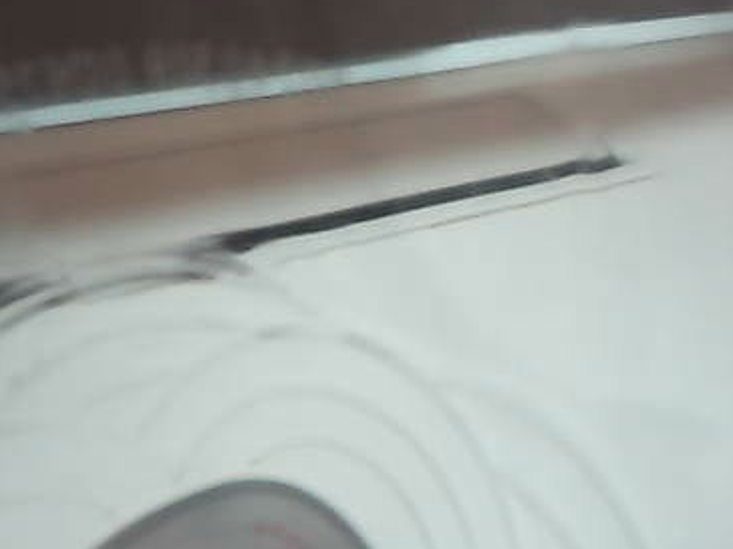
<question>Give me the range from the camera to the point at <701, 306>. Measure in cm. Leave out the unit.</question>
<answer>37.3</answer>
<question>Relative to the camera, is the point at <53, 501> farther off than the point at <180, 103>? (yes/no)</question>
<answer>no</answer>
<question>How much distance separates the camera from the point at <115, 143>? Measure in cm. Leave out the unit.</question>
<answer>45.5</answer>
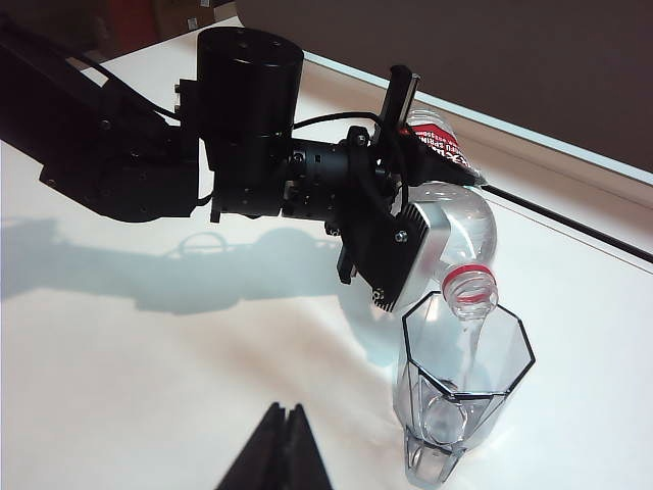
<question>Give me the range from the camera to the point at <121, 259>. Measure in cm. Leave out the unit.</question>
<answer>48.4</answer>
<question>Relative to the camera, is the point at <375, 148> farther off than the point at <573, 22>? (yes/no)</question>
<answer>no</answer>
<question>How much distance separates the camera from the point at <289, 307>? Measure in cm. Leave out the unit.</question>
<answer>43.9</answer>
